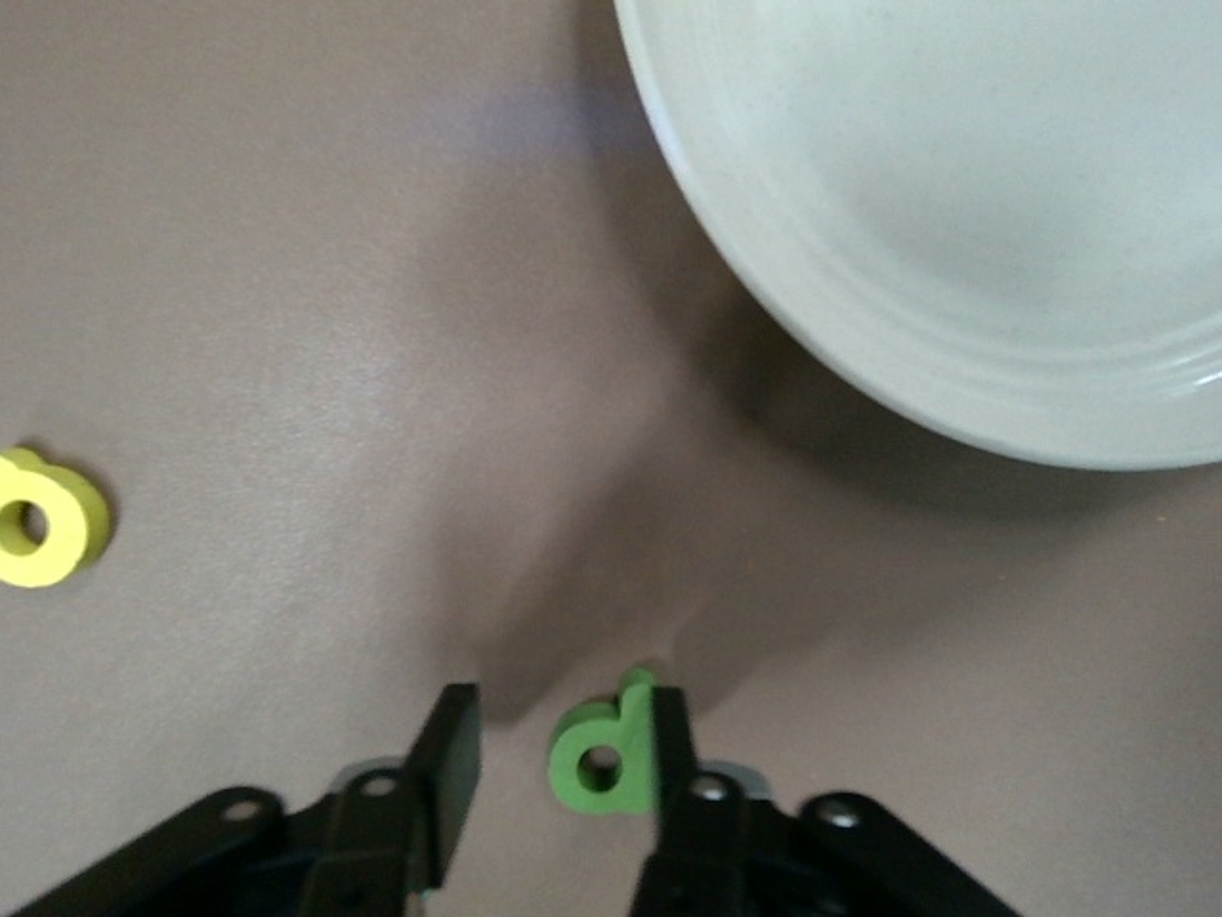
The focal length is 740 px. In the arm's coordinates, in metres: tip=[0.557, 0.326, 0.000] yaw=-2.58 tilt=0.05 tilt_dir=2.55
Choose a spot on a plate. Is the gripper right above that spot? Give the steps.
Plate: pixel (965, 191)
Going straight down, the gripper lands at: (567, 730)
Gap right in the picture: about 0.084 m
Gap up in the picture: about 0.114 m
Picture right, in the arm's axes = (cos(yaw), sin(yaw)) = (cos(-2.58), sin(-2.58)) = (-0.846, -0.533)
Picture up, in the arm's axes = (-sin(yaw), cos(yaw)) = (0.533, -0.846)
Move = gap right * picture right + gap up * picture up = 0.084 * (-0.846, -0.533) + 0.114 * (0.533, -0.846) = (-0.010, -0.141) m
Target = tip + move = (0.557, 0.326) + (-0.010, -0.141) = (0.547, 0.185) m
Length of the move = sqrt((-0.010)^2 + (-0.141)^2) = 0.141 m
Lined up (within 0.02 m)? 0.141 >= 0.02, so no
